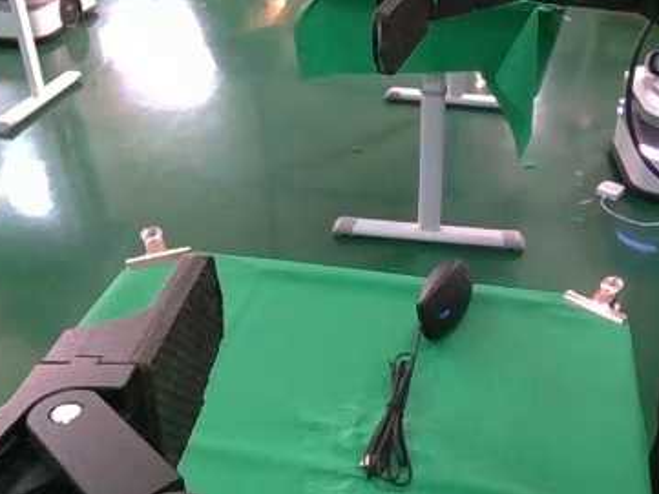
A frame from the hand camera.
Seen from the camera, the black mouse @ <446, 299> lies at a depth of 0.8 metres.
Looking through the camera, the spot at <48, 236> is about 2.3 metres away.
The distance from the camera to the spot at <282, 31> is 3.6 metres.
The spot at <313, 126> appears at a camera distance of 2.8 metres.
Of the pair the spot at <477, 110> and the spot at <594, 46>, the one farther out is the spot at <594, 46>.
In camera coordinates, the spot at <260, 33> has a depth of 3.6 metres.
